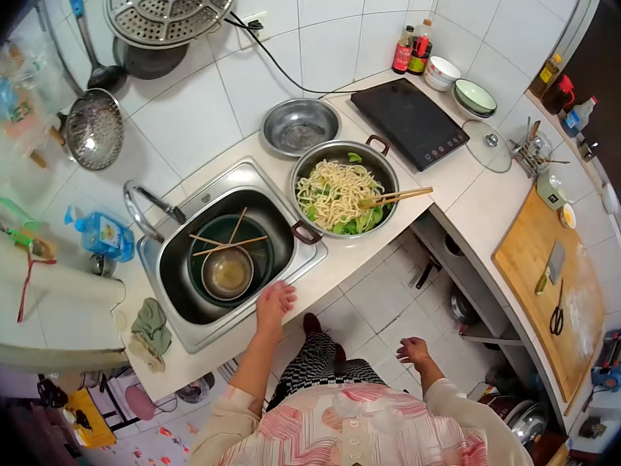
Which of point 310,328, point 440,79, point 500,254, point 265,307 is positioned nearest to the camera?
point 265,307

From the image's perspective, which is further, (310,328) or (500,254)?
(310,328)

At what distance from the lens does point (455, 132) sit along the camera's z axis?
0.657 m

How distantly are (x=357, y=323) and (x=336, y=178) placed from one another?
0.886m

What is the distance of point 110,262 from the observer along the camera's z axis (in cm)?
55.3

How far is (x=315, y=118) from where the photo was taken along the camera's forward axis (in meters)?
0.678

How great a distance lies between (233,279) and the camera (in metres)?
0.690

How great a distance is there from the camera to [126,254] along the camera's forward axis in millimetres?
582

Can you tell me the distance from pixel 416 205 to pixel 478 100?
1.734 ft

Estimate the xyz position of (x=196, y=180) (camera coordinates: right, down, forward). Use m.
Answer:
(-0.367, -0.165, 0.688)

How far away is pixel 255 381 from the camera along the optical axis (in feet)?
1.189

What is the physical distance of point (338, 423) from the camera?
0.218 metres

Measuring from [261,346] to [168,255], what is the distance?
1.405 feet

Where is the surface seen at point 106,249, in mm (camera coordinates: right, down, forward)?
(-598, 57, 505)

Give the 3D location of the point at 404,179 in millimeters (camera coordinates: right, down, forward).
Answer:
(292, -164, 691)

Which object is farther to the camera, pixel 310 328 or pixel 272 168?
pixel 310 328

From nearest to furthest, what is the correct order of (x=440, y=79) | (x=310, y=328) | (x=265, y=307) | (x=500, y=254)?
(x=265, y=307) → (x=500, y=254) → (x=440, y=79) → (x=310, y=328)

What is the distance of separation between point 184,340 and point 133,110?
23.49 inches

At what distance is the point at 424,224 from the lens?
1.014 m

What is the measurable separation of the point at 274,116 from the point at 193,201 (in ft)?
1.197

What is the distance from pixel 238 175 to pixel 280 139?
0.180 meters

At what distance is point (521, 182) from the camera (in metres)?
0.635
